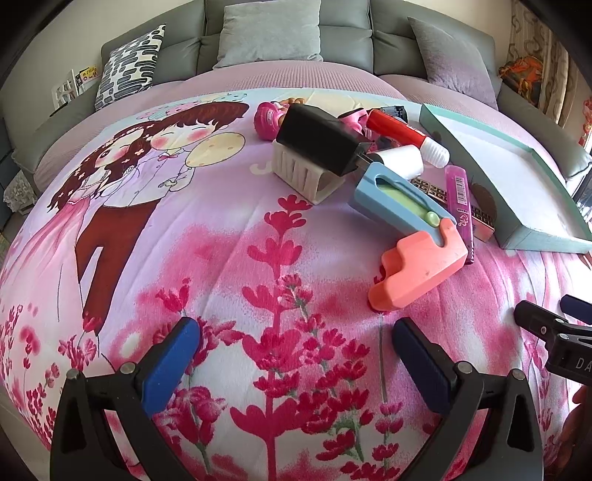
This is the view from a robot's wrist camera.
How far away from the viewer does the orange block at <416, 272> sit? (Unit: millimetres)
100mm
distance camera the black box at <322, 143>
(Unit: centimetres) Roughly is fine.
12cm
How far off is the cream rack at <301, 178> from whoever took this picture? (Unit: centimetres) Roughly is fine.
15cm
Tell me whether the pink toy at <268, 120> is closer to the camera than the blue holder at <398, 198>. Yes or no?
No
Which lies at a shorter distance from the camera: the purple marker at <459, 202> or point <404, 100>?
The purple marker at <459, 202>
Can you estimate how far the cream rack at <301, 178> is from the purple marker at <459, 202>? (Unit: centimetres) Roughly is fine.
11cm
